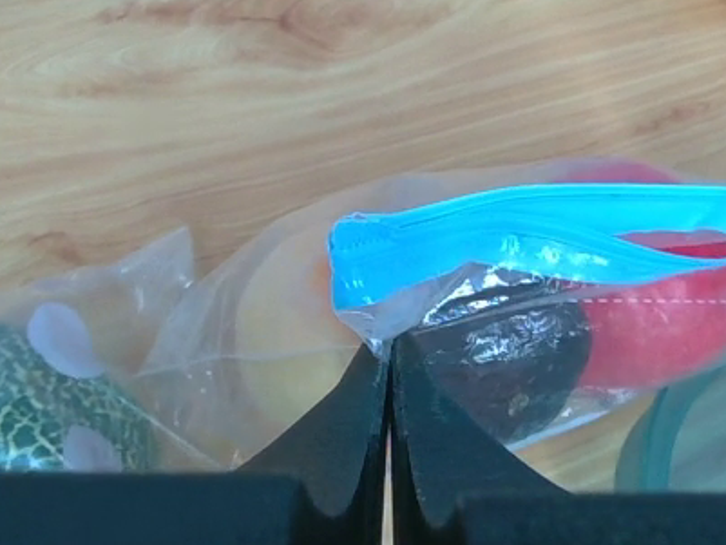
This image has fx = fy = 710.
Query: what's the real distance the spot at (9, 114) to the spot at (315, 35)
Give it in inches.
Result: 5.9 in.
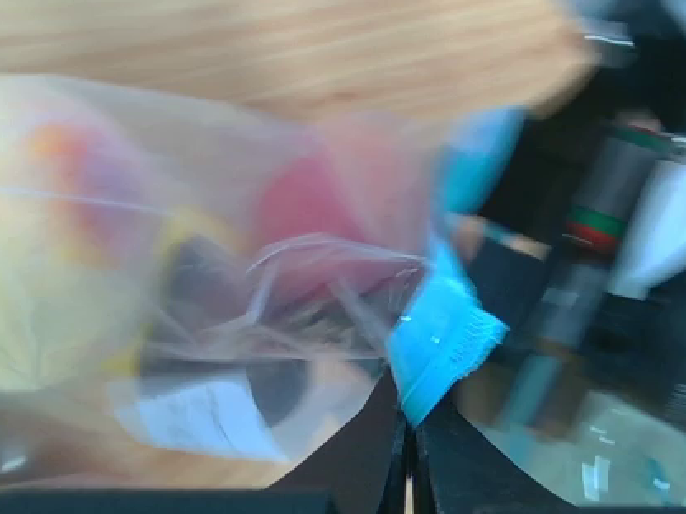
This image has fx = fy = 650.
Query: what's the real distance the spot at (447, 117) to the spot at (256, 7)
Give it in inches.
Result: 4.2 in.
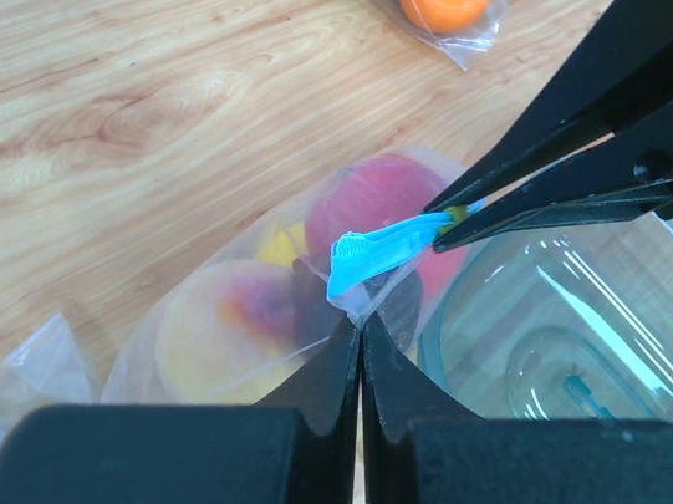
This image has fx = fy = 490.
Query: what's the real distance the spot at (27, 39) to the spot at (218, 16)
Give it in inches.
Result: 5.4 in.
